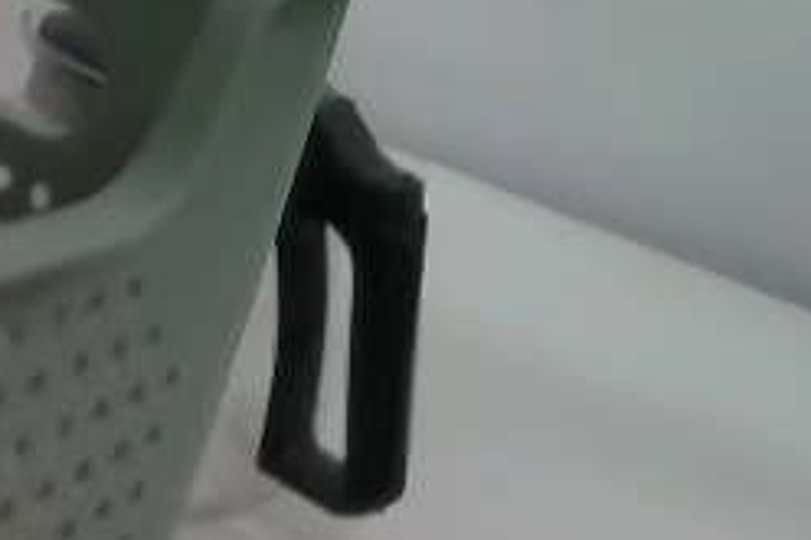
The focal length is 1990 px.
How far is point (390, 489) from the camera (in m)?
0.528
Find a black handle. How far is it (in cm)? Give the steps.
Pixel: (351, 194)
Edges: (330, 507), (360, 119)
Size in the image = sqrt((360 - 330)^2 + (507 - 119)^2) = 389 px
Actual size: about 10.3 cm
Distance = focal length * actual size / size in the image = 1990 * 10.3 / 389 = 52.7 cm
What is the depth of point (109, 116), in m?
0.386
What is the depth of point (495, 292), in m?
0.801
